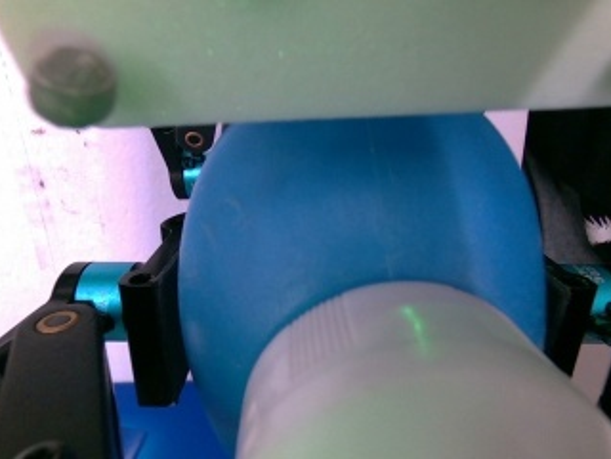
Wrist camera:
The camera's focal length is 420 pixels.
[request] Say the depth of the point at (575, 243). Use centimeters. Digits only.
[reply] 36.3
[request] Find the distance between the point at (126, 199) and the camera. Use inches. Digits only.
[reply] 10.1
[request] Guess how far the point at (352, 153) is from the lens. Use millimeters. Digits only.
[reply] 78
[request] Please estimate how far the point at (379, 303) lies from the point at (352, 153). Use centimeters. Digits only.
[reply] 2.8
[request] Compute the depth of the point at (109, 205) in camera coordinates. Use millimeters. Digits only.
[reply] 257
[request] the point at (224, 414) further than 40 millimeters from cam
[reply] yes
